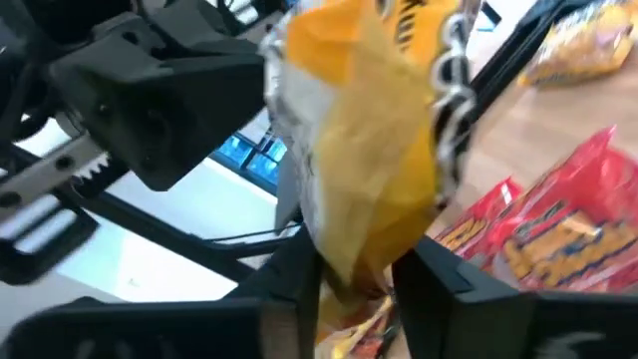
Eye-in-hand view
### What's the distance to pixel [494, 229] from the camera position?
roughly 27.6 cm

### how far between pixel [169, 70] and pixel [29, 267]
roughly 9.4 cm

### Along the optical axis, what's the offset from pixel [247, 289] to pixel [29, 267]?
roughly 6.1 cm

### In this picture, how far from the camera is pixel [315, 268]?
roughly 8.0 cm

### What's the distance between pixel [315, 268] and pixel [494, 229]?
roughly 24.6 cm

